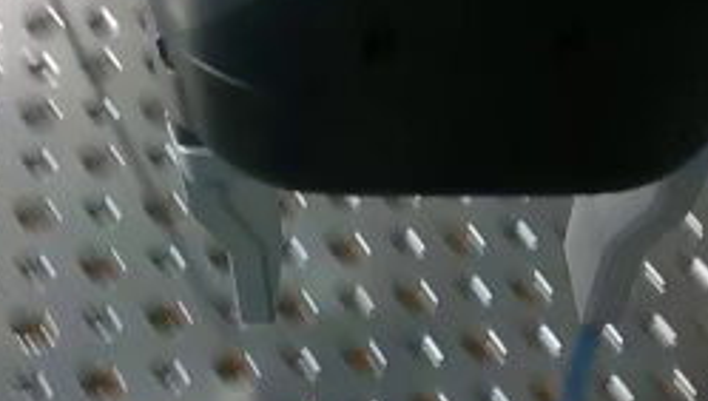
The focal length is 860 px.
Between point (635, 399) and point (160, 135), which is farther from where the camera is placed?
point (160, 135)

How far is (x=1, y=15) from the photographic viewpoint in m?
0.23

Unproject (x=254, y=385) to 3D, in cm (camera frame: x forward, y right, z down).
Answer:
(18.7, -2.2, 4.1)

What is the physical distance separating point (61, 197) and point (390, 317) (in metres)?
0.08

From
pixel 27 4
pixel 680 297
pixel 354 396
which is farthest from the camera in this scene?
pixel 27 4

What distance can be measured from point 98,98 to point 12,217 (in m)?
0.04

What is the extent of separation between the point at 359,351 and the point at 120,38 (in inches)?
4.07

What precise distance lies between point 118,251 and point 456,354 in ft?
0.27

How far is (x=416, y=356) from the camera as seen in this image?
194 millimetres

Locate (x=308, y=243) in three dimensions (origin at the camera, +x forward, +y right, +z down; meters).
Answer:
(0.205, -0.011, 0.010)

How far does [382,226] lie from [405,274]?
1.4 cm

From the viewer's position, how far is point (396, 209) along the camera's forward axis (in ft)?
0.70

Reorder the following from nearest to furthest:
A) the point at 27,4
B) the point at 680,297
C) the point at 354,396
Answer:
the point at 354,396 < the point at 680,297 < the point at 27,4

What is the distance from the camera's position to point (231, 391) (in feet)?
0.61

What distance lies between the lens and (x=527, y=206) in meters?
0.22

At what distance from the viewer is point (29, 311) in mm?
190

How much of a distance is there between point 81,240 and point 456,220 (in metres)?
0.09

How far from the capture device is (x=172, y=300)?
195mm

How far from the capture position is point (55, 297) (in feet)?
0.63

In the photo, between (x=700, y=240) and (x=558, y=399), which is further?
(x=700, y=240)

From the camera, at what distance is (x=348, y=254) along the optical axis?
8.07 inches

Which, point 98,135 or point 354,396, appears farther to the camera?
point 98,135

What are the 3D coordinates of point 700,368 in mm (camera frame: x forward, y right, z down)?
(201, 82, 39)
